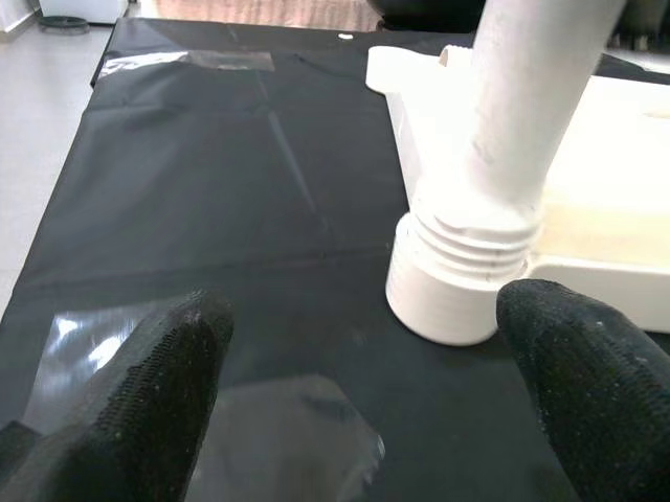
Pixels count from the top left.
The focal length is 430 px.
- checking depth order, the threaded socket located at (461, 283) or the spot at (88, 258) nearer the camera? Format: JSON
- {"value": "threaded socket located at (461, 283)"}
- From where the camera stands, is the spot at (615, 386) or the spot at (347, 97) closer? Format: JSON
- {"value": "spot at (615, 386)"}
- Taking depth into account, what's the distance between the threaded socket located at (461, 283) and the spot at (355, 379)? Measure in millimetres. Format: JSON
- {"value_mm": 57}
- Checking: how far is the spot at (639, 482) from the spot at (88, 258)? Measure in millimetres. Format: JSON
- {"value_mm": 237}
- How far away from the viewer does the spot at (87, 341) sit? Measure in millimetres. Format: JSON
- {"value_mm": 180}
